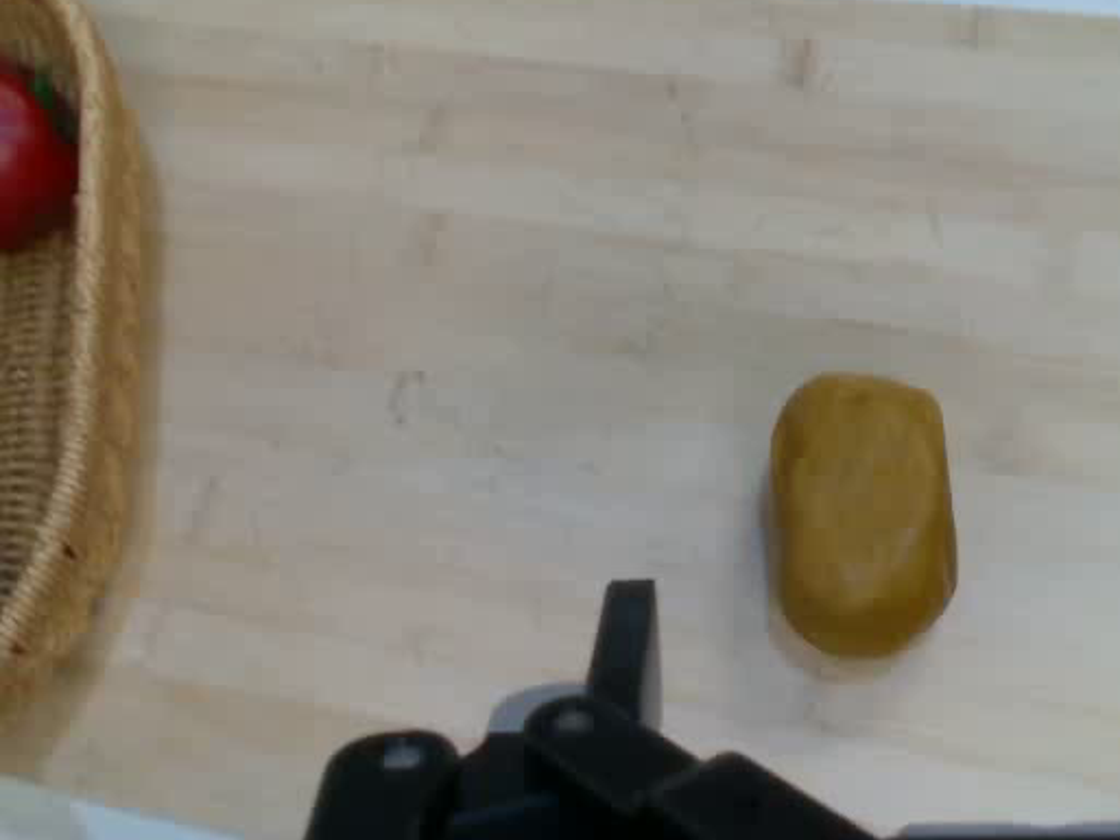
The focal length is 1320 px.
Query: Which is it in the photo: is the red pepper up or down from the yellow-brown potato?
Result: up
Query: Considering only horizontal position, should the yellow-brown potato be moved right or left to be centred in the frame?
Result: left
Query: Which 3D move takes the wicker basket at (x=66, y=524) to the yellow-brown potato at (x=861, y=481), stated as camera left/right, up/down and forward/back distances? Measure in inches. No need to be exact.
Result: right: 10 in, up: 1 in, back: 1 in
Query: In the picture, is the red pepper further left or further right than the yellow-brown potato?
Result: left
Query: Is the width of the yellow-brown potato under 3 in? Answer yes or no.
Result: yes
